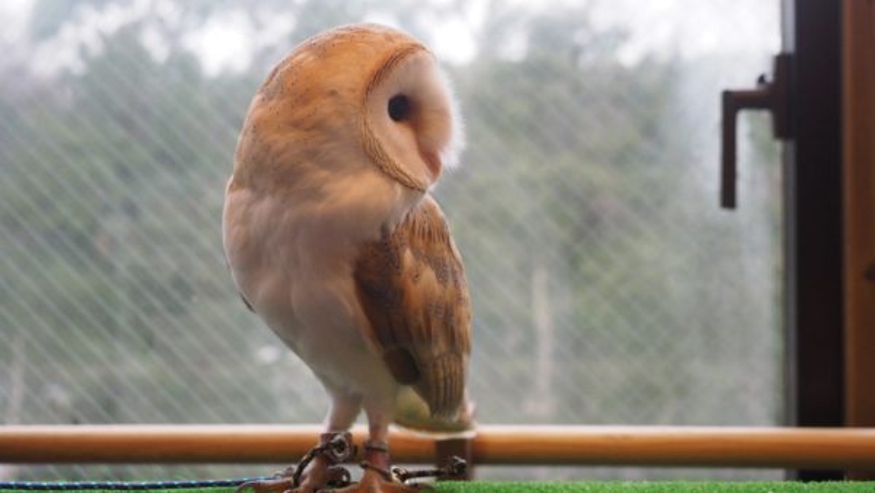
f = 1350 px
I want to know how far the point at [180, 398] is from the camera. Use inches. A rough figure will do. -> 46in.
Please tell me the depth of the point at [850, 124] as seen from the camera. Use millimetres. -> 1113mm.
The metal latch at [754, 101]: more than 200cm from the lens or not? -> No.
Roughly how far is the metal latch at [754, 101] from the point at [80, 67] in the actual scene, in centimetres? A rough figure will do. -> 57cm.
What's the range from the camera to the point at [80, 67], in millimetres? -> 1171mm.
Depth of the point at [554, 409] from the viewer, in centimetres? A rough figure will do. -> 119cm.
